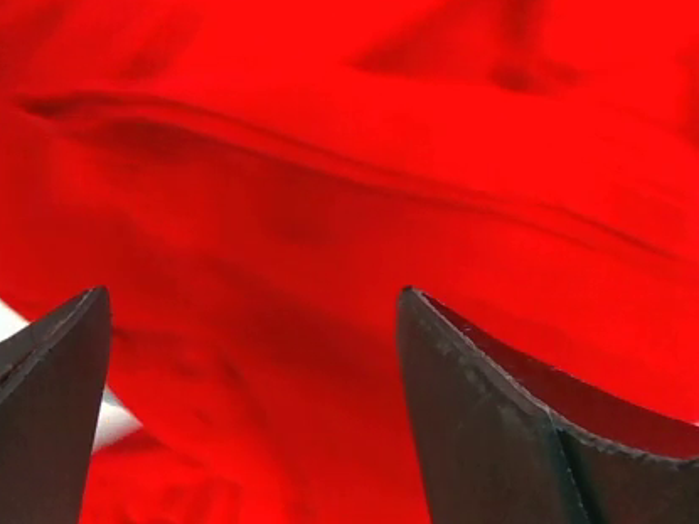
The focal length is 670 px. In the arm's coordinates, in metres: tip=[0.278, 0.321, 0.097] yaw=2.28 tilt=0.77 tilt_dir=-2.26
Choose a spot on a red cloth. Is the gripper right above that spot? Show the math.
Red cloth: at (504, 100)
Spot straight below the gripper: (278, 271)
Gap right in the picture ≈ 0.061 m
Gap up in the picture ≈ 0.049 m
Picture right, in the arm's axes = (cos(yaw), sin(yaw)) = (cos(2.28), sin(2.28)) = (-0.651, 0.759)
Picture up, in the arm's axes = (-sin(yaw), cos(yaw)) = (-0.759, -0.651)
Move = gap right × picture right + gap up × picture up = 0.061 × (-0.651, 0.759) + 0.049 × (-0.759, -0.651) = (-0.077, 0.014) m
Target = tip + move = (0.278, 0.321) + (-0.077, 0.014) = (0.201, 0.335) m
Distance to move = √((-0.077)² + 0.014²) = 0.078 m
Lined up (within 0.02 m)? 0.078 ≥ 0.02, so no
